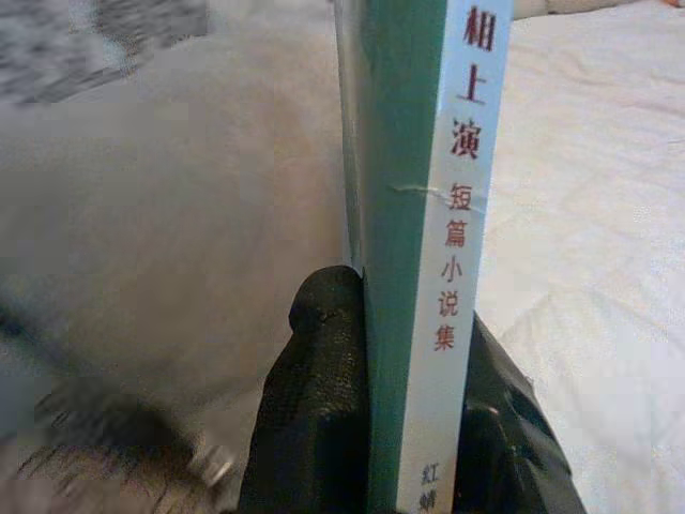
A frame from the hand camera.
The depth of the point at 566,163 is 52.7 cm.
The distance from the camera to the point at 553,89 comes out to 69.7 cm.
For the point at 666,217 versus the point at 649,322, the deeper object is the point at 666,217.
